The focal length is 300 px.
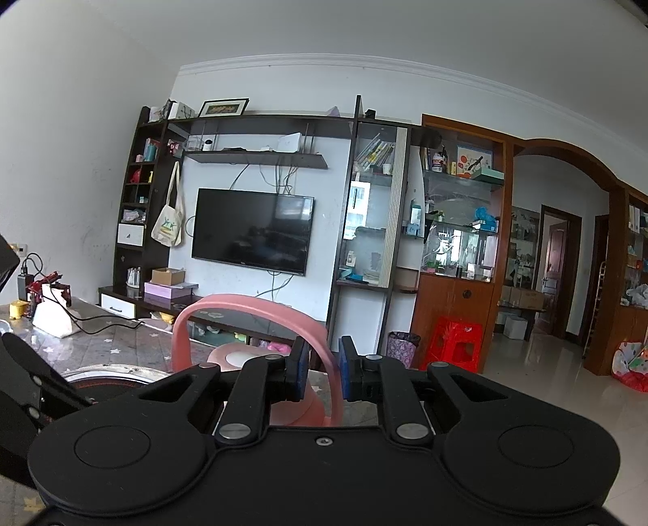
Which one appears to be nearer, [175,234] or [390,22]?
[390,22]

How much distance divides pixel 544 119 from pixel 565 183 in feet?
7.062

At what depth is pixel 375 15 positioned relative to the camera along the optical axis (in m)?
1.717

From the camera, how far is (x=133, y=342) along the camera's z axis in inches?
22.23

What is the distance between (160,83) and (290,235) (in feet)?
7.182

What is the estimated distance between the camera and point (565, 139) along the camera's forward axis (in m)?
2.163

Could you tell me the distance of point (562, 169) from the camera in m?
3.520

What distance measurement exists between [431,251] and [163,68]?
128.38 inches

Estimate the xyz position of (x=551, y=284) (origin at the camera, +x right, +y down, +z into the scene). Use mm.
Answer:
(4065, 286, 4294)

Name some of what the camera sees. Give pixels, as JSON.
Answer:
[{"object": "pink carry handle", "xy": [259, 304]}]

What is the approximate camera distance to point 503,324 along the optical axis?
3876mm

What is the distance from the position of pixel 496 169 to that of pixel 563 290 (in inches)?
127.25

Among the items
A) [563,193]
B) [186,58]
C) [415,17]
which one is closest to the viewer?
[415,17]

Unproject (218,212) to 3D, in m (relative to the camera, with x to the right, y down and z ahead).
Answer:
(-0.913, -0.494, 2.514)

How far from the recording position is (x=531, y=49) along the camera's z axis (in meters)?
1.550

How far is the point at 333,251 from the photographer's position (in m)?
2.454

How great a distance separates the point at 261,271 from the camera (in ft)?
8.360

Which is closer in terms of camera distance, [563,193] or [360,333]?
[360,333]
